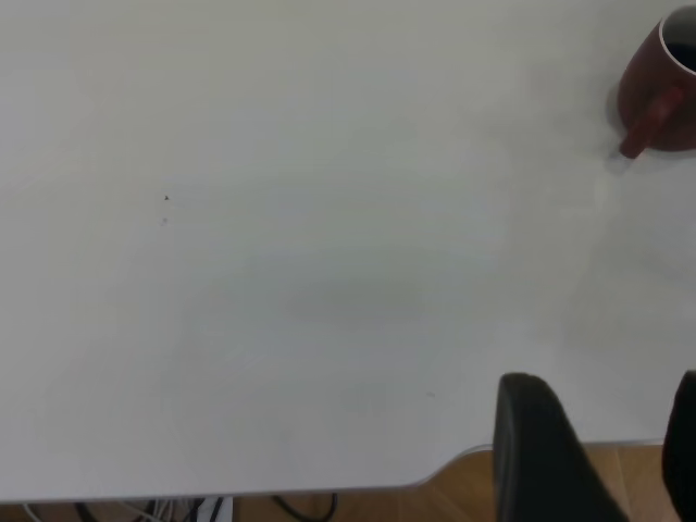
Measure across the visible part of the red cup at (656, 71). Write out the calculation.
Actual size ~ 10.2 cm
Edges: (656, 25), (656, 148)
Size in the image = 148 - 25 = 123 px
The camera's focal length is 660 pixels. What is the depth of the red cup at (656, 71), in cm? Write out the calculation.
Distance = focal length * actual size / size in the image = 660 * 10.2 / 123 = 54.7 cm
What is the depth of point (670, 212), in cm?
54.5
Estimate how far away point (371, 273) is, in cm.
52.2
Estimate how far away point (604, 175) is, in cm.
56.0
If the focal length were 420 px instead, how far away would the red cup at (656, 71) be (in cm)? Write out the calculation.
Distance = focal length * actual size / size in the image = 420 * 10.2 / 123 = 34.8 cm
